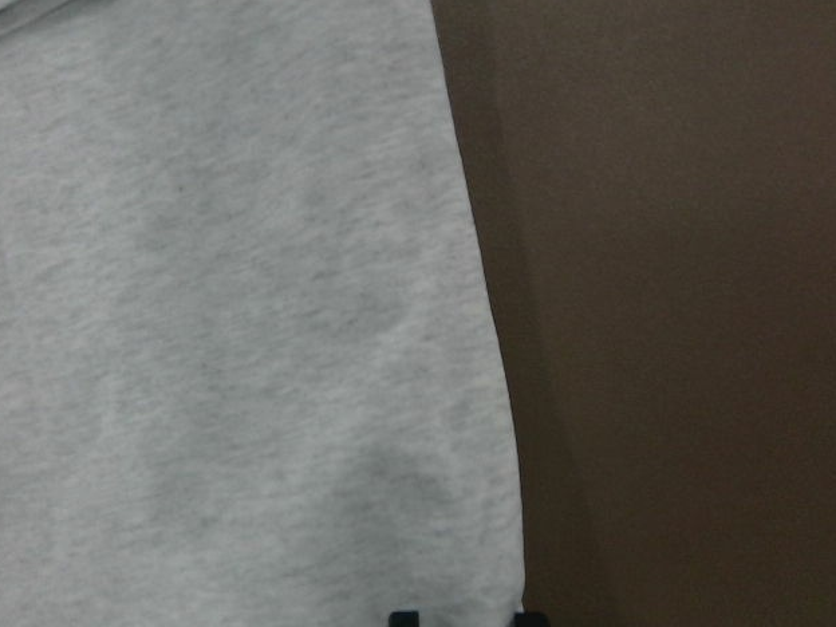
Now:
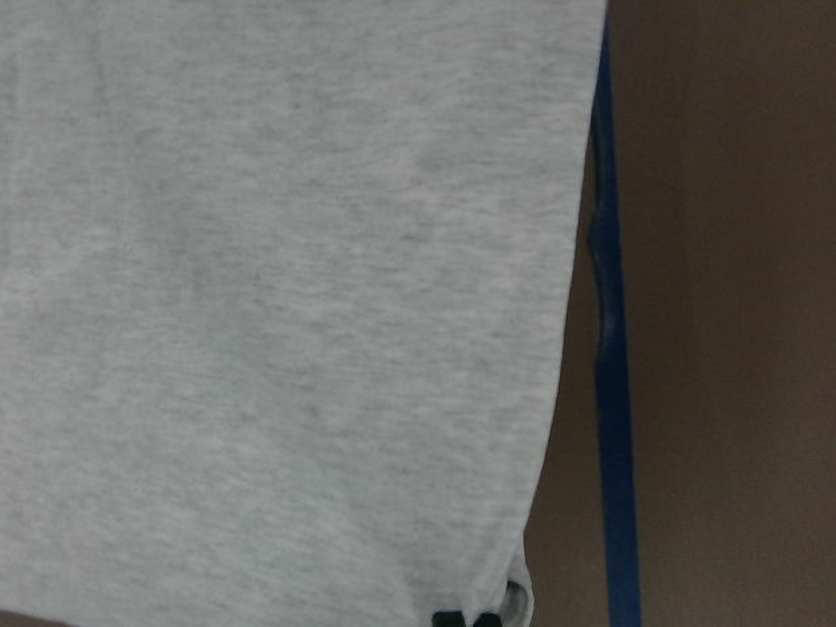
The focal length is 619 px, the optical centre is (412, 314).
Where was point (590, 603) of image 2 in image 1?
out of view
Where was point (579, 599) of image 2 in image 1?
out of view
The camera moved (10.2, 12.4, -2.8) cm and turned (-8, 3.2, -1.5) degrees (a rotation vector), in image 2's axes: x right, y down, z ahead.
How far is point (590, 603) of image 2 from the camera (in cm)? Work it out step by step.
Match in image 1: out of view, so can't triangulate
Depth by eye ≈ 19.6 cm
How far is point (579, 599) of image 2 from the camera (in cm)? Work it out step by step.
Match in image 1: out of view, so can't triangulate
Depth by eye ≈ 19.6 cm
